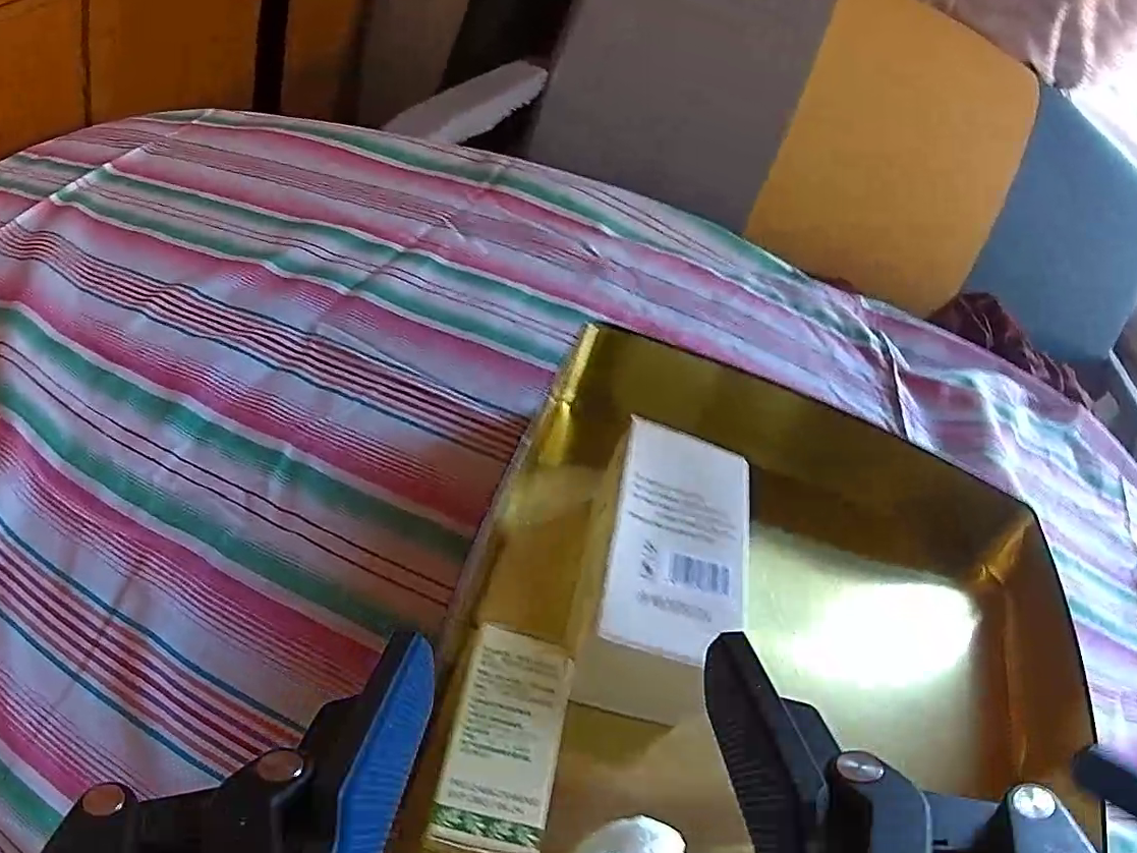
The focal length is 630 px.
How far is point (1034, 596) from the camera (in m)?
0.259
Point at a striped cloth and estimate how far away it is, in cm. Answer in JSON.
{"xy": [176, 407], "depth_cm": 25.5}
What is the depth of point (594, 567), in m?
0.214
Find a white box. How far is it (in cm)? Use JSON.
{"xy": [663, 559], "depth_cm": 20.0}
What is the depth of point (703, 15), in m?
0.737
